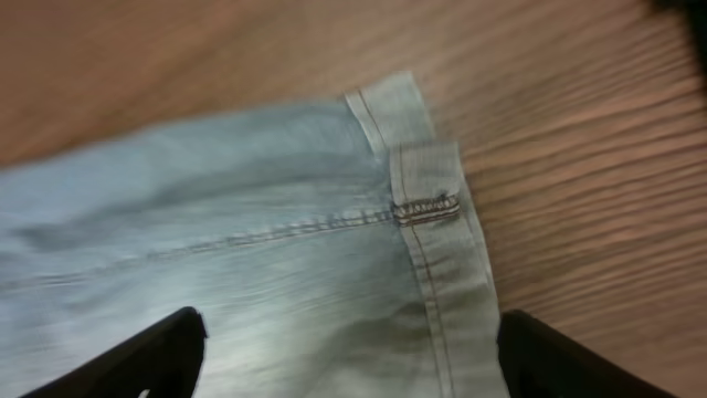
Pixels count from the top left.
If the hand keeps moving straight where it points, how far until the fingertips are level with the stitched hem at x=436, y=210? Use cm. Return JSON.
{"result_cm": 11}

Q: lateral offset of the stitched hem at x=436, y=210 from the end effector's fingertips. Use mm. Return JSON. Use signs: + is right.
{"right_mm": 48}

